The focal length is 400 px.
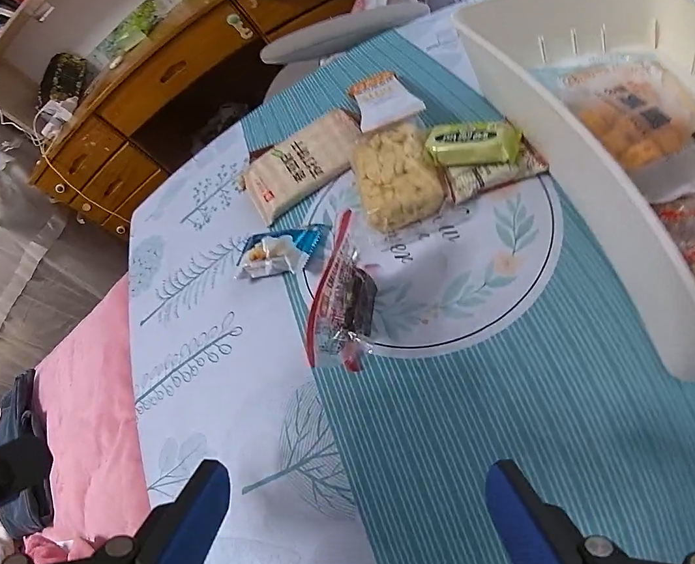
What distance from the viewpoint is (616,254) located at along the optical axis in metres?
0.197

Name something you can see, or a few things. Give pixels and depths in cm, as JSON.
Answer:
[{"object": "white bin", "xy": [604, 183], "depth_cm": 17.0}]

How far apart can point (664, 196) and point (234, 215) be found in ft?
1.207

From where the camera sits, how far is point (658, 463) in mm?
153

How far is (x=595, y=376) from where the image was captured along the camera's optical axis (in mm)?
193

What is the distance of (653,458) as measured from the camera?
15.6cm

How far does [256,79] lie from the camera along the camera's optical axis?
1380mm

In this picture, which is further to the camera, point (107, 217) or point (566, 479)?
point (107, 217)

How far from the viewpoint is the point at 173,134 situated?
132.0 centimetres

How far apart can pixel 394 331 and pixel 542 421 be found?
11.2 centimetres

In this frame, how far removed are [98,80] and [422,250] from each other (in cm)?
142.1

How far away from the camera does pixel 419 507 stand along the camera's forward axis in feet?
0.663

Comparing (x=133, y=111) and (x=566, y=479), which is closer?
(x=566, y=479)

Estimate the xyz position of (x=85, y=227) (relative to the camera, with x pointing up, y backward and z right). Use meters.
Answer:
(0.247, -1.242, -0.961)

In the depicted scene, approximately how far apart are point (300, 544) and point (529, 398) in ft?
0.574

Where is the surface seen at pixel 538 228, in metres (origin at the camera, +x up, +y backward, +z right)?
(0.041, -0.250, 0.129)

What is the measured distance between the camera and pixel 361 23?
0.452 meters

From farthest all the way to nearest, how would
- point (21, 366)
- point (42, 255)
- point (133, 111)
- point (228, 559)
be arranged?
1. point (21, 366)
2. point (42, 255)
3. point (133, 111)
4. point (228, 559)
